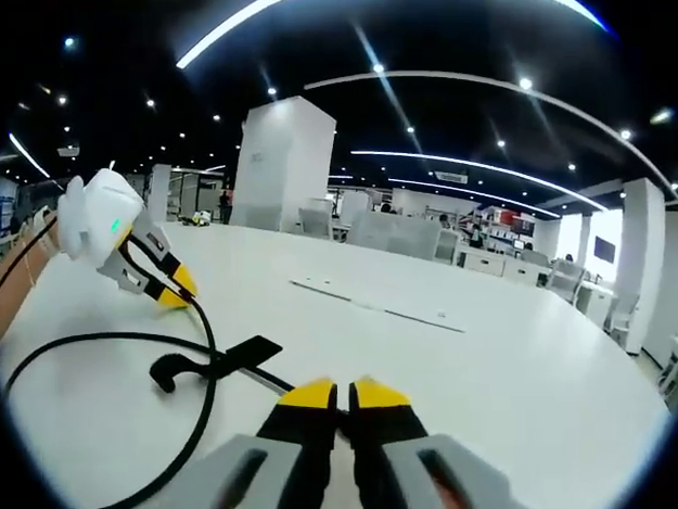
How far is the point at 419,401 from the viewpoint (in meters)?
0.144

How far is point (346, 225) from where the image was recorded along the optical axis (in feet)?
8.288

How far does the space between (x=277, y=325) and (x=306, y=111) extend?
334.1 cm

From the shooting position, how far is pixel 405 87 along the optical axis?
2.611 m

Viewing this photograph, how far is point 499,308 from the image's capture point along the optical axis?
1.233ft

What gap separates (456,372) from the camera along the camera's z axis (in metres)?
0.181

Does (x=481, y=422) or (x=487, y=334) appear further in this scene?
(x=487, y=334)

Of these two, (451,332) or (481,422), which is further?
(451,332)

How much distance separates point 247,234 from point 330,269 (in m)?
0.674

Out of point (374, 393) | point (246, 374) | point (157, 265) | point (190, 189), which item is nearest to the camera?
point (374, 393)

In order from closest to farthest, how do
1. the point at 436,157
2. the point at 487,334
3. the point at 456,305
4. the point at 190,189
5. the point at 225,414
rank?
the point at 225,414 < the point at 487,334 < the point at 456,305 < the point at 436,157 < the point at 190,189

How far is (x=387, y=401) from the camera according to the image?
0.248ft

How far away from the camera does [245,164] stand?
306.5 centimetres

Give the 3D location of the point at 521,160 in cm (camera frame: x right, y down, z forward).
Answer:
(375.3, -206.0, 332.1)

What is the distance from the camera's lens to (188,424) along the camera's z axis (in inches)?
3.50

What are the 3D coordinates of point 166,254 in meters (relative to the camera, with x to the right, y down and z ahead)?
(-0.194, -0.004, 0.204)

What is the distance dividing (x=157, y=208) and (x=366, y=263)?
26.271ft

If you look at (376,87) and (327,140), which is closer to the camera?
(376,87)

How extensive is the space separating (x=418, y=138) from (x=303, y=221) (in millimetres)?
3204

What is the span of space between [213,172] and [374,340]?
22.856 feet

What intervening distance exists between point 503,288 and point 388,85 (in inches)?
132.11

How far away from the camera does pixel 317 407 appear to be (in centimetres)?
7.3

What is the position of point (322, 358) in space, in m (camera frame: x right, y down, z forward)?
(-0.015, 0.096, 0.195)
